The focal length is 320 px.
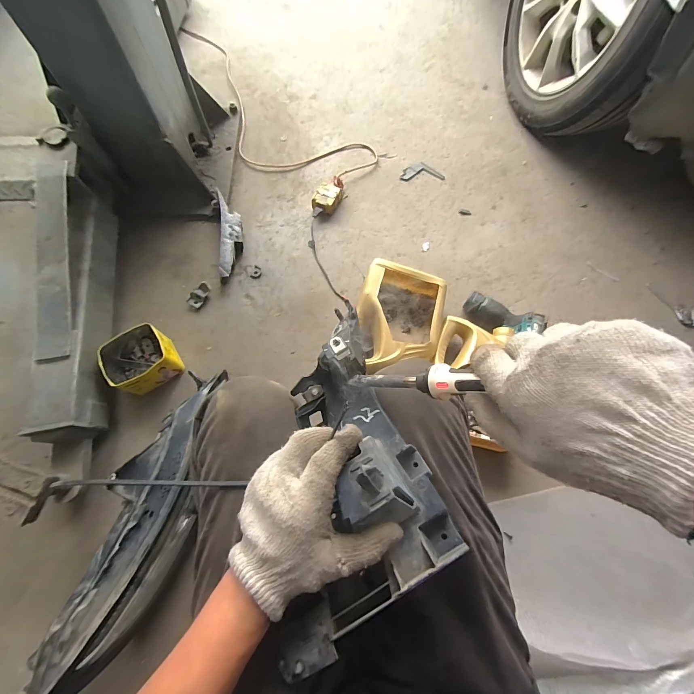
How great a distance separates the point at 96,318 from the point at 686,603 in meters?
1.390

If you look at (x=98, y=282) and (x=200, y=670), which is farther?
(x=98, y=282)

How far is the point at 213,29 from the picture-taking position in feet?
4.410

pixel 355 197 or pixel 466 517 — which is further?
pixel 355 197

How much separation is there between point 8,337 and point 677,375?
123.4cm

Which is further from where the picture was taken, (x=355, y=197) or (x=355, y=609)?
(x=355, y=197)

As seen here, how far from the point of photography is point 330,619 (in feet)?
0.874

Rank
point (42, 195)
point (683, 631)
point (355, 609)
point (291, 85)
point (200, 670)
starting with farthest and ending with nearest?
1. point (291, 85)
2. point (42, 195)
3. point (683, 631)
4. point (355, 609)
5. point (200, 670)

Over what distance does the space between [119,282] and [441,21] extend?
5.609 feet

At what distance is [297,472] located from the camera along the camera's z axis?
0.251 metres

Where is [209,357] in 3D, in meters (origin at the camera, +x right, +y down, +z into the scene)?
(-0.350, 0.027, 0.811)

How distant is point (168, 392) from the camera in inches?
30.82

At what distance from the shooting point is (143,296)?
87.1cm

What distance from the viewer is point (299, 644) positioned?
26.8cm

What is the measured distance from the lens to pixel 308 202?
1.003m

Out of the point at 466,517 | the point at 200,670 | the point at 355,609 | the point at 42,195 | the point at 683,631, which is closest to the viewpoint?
the point at 200,670

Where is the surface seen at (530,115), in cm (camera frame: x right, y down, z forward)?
(62.2, -78.4, 107.6)

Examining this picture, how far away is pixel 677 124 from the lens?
830mm

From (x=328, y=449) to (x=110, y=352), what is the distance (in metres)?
0.757

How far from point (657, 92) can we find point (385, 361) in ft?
3.026

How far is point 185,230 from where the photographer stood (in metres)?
0.963

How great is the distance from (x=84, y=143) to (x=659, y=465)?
1.205m

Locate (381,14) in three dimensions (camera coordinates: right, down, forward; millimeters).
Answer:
(153, -1451, 1389)
